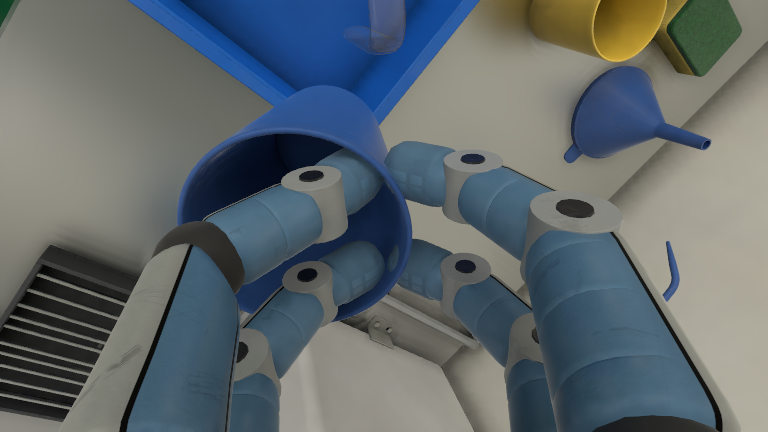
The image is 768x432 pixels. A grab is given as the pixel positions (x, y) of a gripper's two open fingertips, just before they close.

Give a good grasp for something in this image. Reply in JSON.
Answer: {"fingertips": [[663, 161], [696, 110]]}

